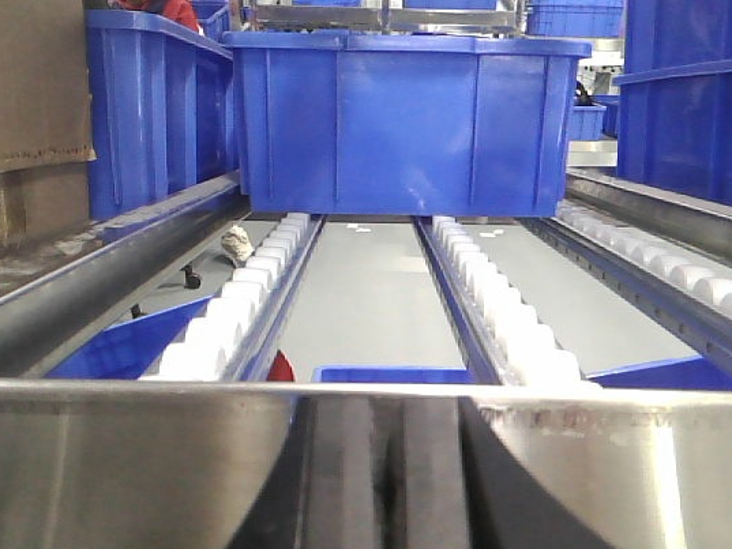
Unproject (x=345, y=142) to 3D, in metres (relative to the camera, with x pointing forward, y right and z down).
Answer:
(0.653, -0.020, -0.129)

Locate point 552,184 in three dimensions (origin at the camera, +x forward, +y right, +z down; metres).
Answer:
(0.663, 0.185, -0.089)

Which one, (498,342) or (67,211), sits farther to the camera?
(67,211)

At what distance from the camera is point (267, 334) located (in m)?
0.392

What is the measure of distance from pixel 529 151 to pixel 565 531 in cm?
61.2

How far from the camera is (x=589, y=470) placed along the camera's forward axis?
18.7 cm

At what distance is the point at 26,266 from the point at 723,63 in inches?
26.99

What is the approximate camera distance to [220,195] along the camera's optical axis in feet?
2.179

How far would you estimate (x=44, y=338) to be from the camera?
33.3 cm

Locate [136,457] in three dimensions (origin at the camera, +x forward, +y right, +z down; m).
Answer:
(0.185, -0.062, 0.050)

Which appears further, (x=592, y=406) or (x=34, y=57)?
(x=34, y=57)

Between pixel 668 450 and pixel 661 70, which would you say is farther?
pixel 661 70

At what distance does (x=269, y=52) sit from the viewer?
2.076 feet

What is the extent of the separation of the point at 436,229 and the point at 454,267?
0.127m

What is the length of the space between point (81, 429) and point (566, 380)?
0.629 feet

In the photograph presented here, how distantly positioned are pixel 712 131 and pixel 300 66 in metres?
0.452

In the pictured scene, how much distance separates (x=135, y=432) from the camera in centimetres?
18.8

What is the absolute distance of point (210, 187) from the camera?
0.688m

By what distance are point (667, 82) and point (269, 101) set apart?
20.13 inches

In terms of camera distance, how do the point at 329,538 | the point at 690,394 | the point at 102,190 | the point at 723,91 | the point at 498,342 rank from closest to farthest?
the point at 329,538
the point at 690,394
the point at 498,342
the point at 102,190
the point at 723,91

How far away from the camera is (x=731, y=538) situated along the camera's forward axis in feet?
0.593

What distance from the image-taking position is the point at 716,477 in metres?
0.182

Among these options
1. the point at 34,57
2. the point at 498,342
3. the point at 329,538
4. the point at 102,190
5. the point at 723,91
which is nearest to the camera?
the point at 329,538
